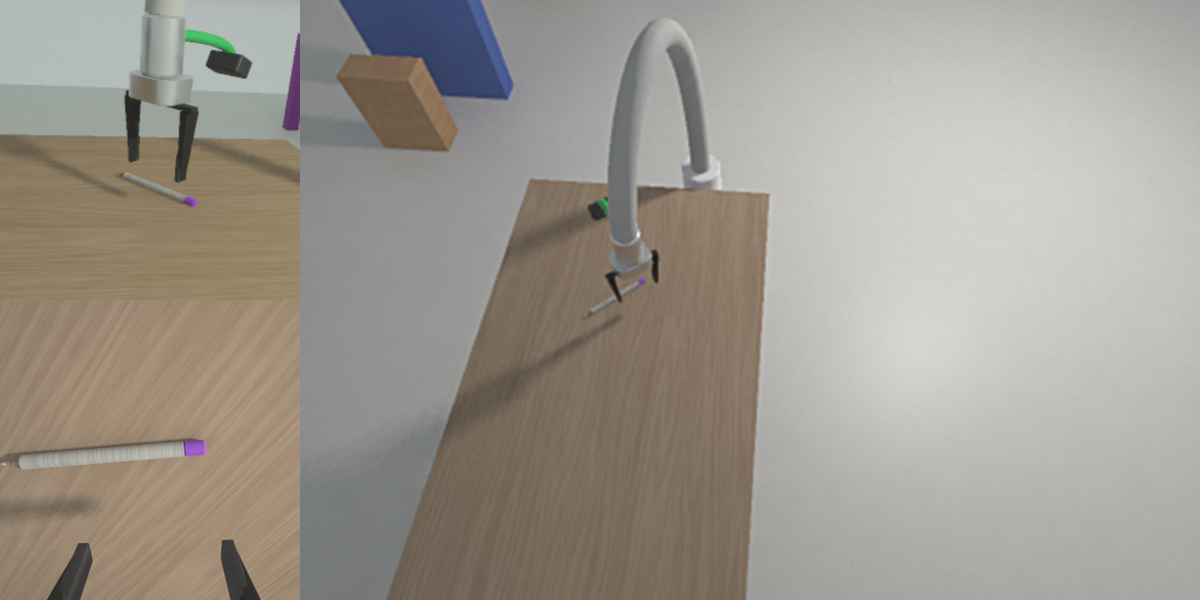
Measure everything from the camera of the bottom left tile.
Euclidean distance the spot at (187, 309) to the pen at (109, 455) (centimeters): 9.9
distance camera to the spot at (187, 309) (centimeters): 14.2
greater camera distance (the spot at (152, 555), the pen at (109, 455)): spot at (152, 555)
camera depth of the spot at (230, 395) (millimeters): 158
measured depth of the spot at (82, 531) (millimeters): 209
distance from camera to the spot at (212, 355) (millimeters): 150
